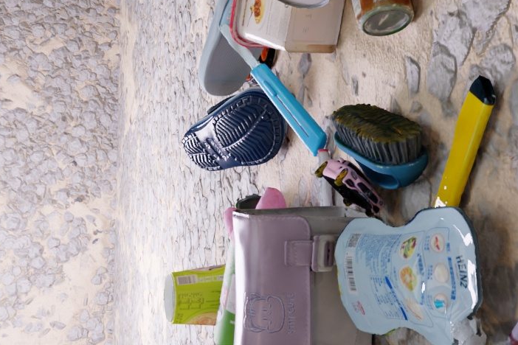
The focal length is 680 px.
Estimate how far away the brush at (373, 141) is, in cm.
66.9
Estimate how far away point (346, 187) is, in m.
0.695
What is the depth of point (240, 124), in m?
0.995
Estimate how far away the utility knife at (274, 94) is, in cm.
88.1
